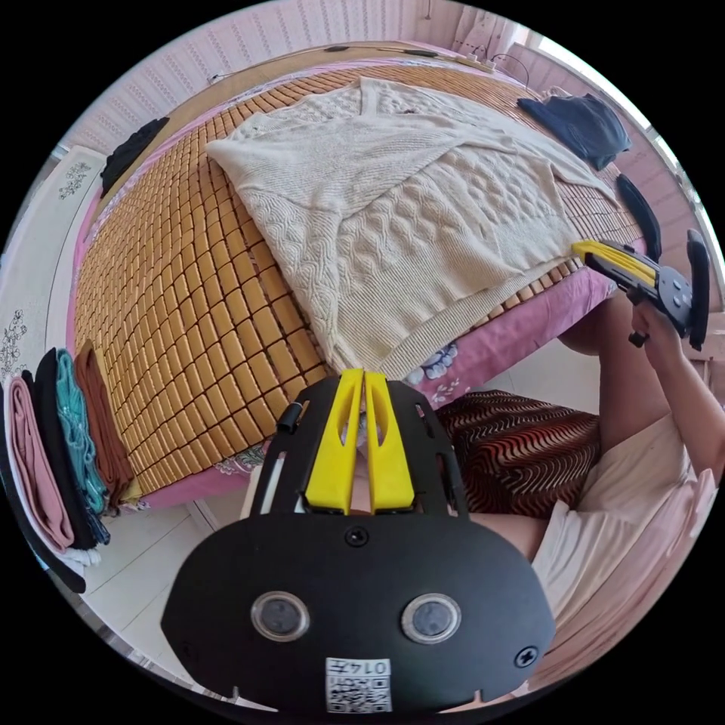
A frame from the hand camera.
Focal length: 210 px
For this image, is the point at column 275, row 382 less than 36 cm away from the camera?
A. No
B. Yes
B. Yes
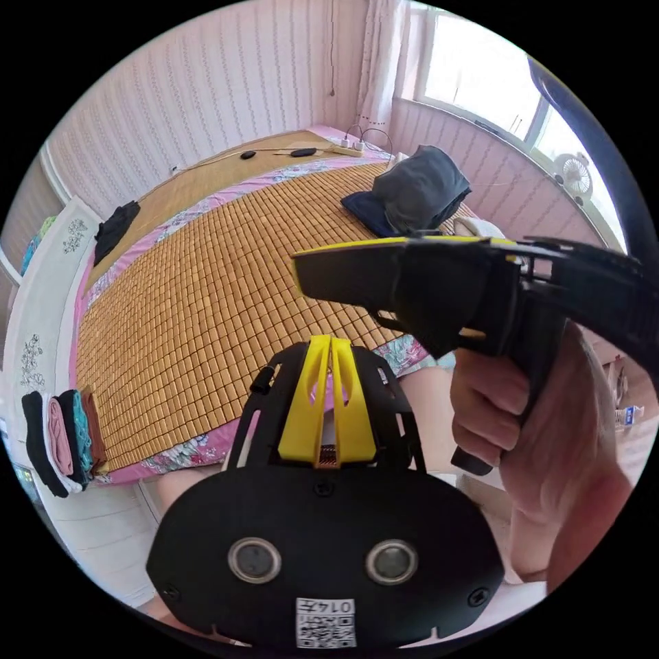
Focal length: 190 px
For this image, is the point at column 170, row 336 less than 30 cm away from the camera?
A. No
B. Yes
A. No
